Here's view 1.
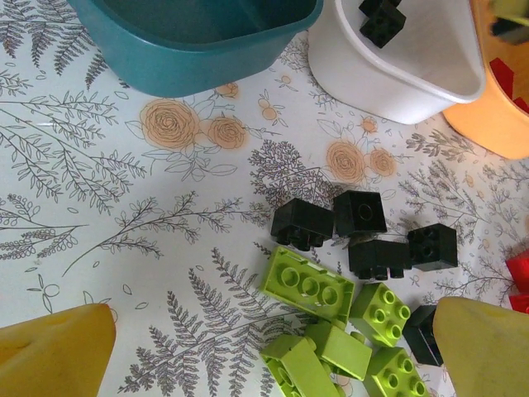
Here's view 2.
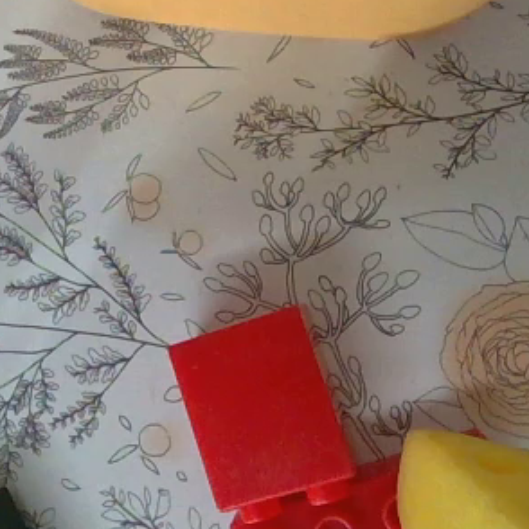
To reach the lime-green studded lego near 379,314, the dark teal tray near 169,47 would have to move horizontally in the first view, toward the right.
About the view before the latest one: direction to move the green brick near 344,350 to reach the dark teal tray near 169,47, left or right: left
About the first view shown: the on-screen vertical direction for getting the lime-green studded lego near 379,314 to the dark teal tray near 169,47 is up
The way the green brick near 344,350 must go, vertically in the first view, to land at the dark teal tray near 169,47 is up.
